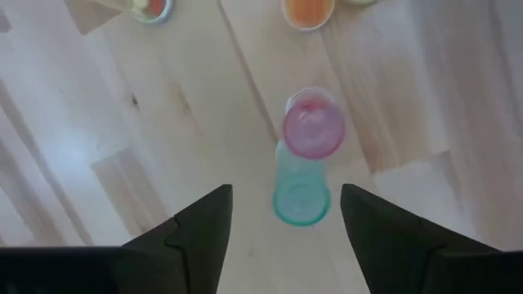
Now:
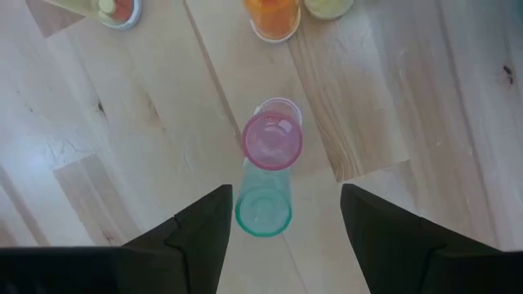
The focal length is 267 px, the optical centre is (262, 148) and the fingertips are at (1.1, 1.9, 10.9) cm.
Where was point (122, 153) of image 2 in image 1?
[156, 147]
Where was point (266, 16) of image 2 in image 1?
[299, 4]
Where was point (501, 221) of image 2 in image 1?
out of view
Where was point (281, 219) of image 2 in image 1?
[318, 208]
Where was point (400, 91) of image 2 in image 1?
[440, 76]
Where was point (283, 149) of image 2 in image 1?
[324, 137]
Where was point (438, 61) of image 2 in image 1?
[484, 44]
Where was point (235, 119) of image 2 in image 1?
[267, 110]
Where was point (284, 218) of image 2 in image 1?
[321, 207]
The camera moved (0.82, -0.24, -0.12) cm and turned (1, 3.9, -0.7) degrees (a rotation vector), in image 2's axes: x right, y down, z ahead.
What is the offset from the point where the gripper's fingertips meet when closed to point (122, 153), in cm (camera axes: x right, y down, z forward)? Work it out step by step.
Match in image 1: (156, 147)
Lens distortion: small
With the camera's turn undone = (156, 147) rotated by (-1, -3.9, 0.7) degrees = (134, 150)
Shift in x = 134 - 122 = 12 px
Pixels from centre = 134 - 262 = -128 px
Depth = (focal length · move right - pixels from centre · move ahead) / shift = (267 · 0.82 - (-128) · (-0.12)) / 12 = (218.94 - 15.36) / 12 = 203.58 / 12 = 17.0 cm
Right of the camera = (x - centre x) · depth / focal length = (122 - 262) · 17.0 / 267 = -8.9 cm
Down from the camera = (y - centre y) · depth / focal length = (153 - 148) · 17.0 / 267 = 0.3 cm
From the fingertips = (right, down, depth) - fingertips = (-8.9, 0.3, 17.0) - (1.1, 1.9, 10.9) = (-10.0, -1.6, 6.1) cm
Would the fingertips close on that exact spot? no
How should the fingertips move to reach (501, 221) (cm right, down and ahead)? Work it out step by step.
Match in image 1: out of view, so can't triangulate
Estimated depth ≈ 15.7 cm
Right of the camera ≈ 14.2 cm
Down from the camera ≈ 4.4 cm
From the fingertips = (right, down, depth) - fingertips = (14.2, 4.4, 15.7) - (1.1, 1.9, 10.9) = (13.1, 2.5, 4.8) cm
Would the fingertips close on that exact spot? no
